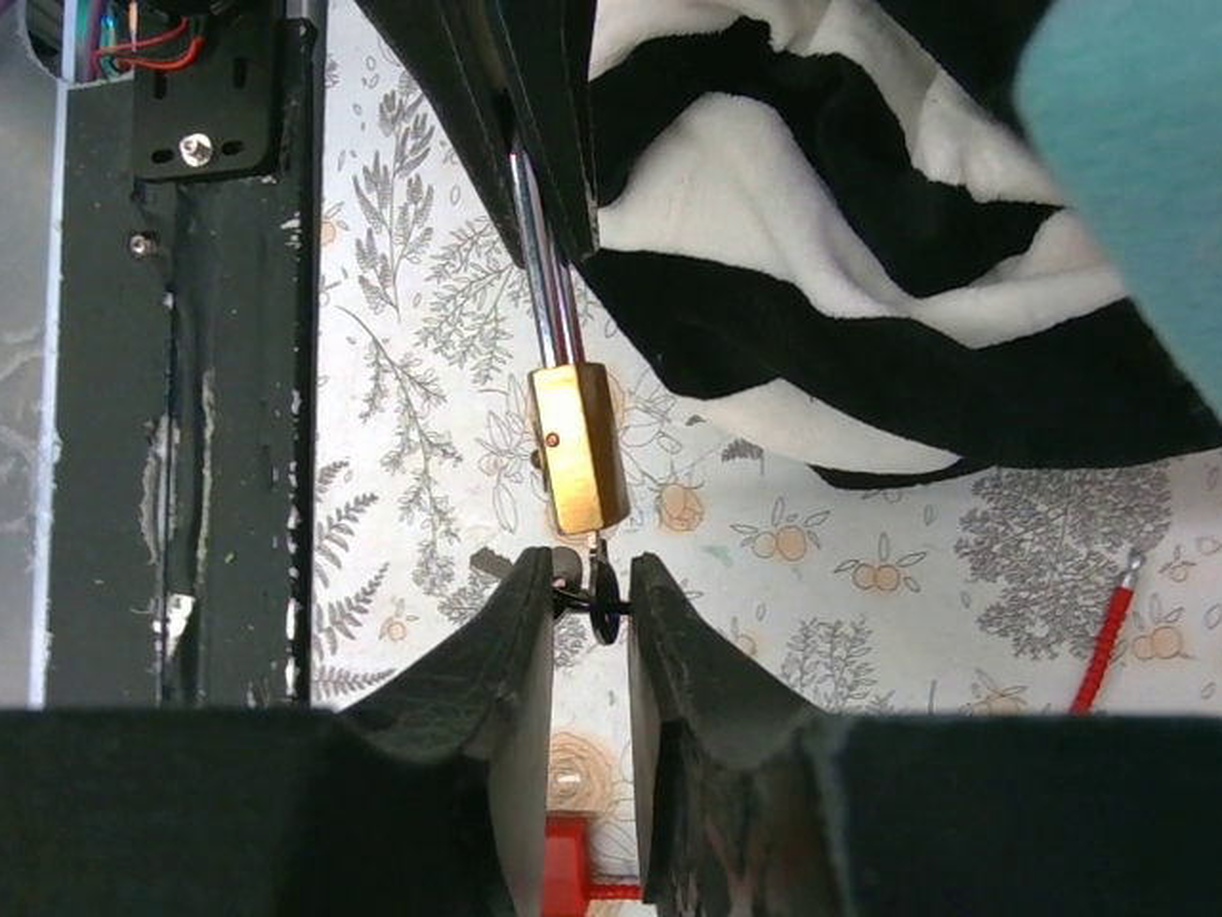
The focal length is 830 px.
(1) Whats the length of the brass padlock @ (575, 421)
Solution: about 2.6cm
(2) Jaw opening for the brass padlock @ (575, 421)?
Solution: about 1.3cm
(3) Camera-to-brass padlock @ (575, 421) range?
Solution: about 12.6cm
